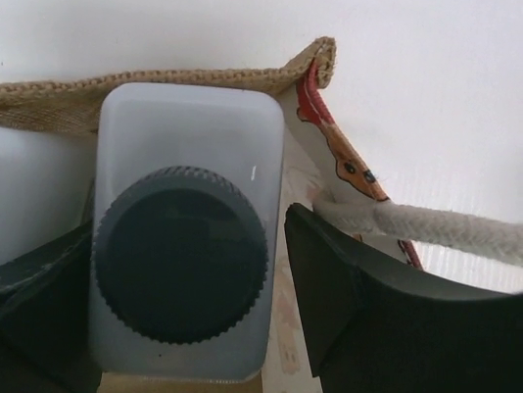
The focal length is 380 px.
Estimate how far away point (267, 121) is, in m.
0.09
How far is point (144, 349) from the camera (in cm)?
9.3
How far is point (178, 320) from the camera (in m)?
0.08
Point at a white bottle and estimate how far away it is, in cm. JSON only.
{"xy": [188, 161], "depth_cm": 9.0}
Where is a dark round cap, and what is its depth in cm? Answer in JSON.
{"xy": [180, 259], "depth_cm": 7.8}
